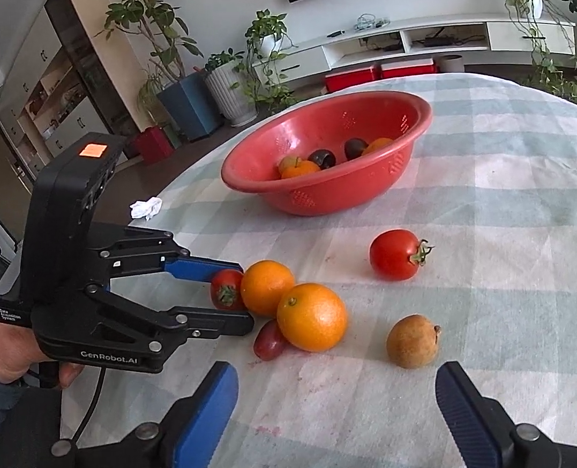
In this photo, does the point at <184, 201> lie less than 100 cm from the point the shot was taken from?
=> Yes
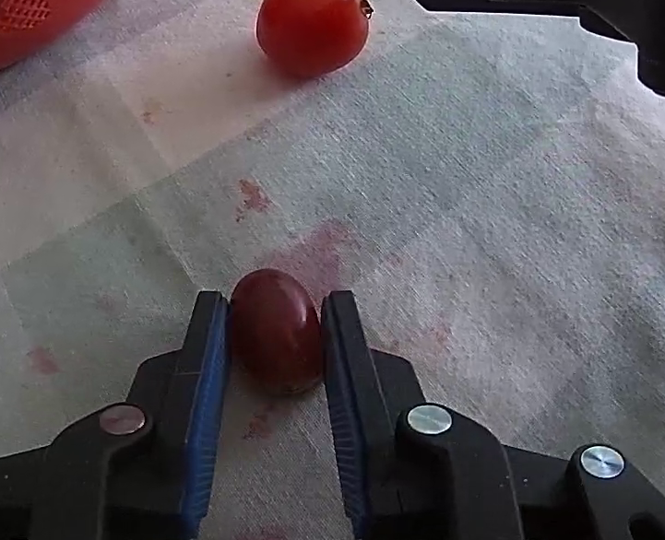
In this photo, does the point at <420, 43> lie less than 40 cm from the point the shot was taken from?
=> Yes
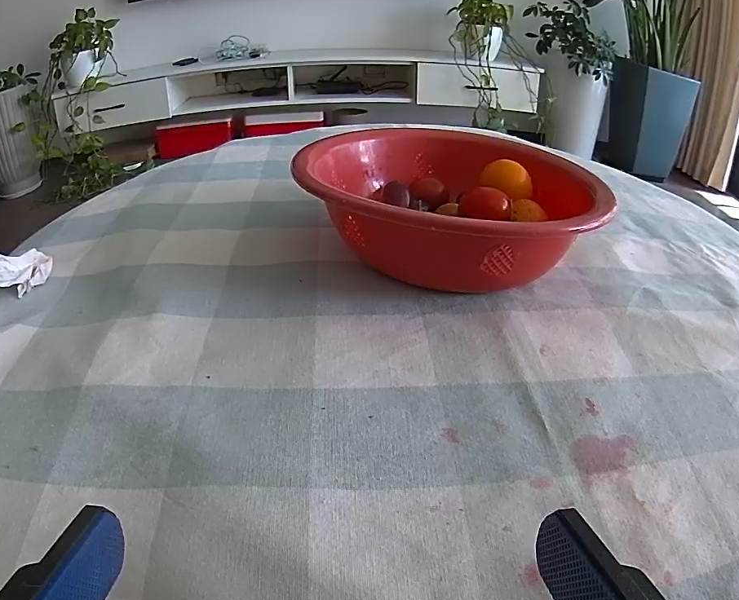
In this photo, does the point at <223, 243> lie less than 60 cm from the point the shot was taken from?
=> Yes
